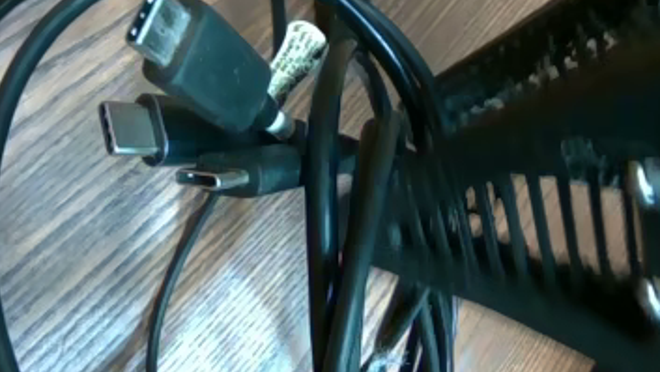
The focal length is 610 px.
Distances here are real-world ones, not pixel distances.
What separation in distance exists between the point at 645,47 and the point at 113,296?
160 millimetres

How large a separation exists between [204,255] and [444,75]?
9.8 centimetres

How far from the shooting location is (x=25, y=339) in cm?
17.4

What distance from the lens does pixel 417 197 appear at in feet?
0.381

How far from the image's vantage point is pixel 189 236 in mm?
198

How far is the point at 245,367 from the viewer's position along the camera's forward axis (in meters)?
0.219

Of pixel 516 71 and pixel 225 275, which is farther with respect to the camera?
pixel 225 275

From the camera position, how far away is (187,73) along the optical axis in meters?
0.097

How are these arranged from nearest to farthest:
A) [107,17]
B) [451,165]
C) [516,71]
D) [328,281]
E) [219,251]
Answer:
[328,281], [451,165], [516,71], [107,17], [219,251]

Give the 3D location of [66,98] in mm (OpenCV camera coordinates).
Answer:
(-73, -24, 170)

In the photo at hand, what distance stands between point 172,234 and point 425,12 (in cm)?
13.2

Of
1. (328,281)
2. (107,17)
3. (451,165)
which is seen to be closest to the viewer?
(328,281)

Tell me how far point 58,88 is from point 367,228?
118 millimetres

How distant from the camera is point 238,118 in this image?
0.363ft

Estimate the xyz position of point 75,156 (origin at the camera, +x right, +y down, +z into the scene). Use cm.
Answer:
(-7.2, -0.8, 17.4)

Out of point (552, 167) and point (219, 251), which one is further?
point (219, 251)

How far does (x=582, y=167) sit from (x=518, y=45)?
0.066 metres

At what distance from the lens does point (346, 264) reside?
8.6 centimetres

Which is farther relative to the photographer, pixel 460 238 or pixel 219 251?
pixel 219 251

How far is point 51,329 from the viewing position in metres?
0.177

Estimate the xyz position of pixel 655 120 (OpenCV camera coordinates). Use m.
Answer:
(0.044, -0.009, 0.080)

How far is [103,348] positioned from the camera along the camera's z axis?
18.7 centimetres

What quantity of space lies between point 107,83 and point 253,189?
8.2 centimetres
